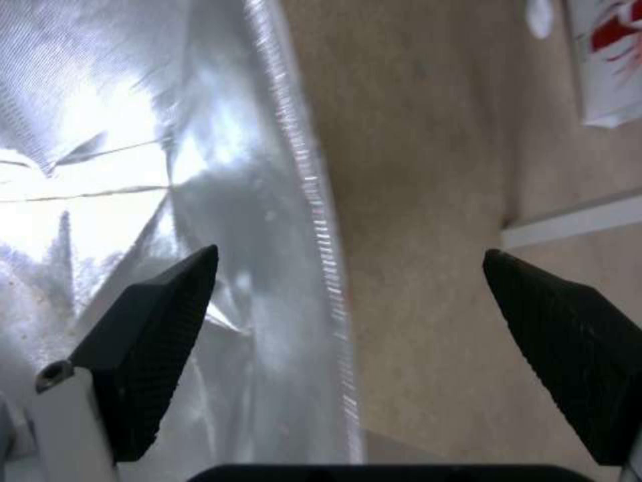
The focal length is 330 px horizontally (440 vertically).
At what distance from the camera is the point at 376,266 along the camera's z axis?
48.2 centimetres

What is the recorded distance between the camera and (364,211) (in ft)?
1.60

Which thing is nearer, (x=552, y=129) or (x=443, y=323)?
(x=443, y=323)

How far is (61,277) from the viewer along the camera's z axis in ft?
0.98

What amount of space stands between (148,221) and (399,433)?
0.38 metres

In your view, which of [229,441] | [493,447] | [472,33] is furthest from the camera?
[472,33]

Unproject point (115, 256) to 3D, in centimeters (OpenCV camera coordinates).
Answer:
(-20.5, 1.0, 32.2)

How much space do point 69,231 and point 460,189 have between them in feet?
1.93

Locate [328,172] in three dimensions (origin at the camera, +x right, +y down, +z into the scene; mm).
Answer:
(11, -76, 470)

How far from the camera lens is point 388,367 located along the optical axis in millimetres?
462

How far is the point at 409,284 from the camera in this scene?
0.51 meters

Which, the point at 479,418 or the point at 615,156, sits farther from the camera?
the point at 615,156

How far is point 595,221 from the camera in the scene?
51.8 centimetres

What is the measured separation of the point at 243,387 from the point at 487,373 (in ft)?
1.41

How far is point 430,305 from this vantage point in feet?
1.71

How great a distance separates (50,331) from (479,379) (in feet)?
1.92

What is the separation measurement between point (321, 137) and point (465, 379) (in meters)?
0.38

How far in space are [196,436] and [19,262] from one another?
0.20 metres

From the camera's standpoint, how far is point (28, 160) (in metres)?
0.29

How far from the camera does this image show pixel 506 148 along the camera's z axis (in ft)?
2.30

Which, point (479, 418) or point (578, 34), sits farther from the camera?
point (578, 34)

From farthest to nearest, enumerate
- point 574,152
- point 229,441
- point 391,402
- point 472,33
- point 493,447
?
point 574,152, point 472,33, point 493,447, point 391,402, point 229,441

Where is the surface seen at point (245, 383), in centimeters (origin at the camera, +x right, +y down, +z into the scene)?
(-8.4, 11.7, 36.1)
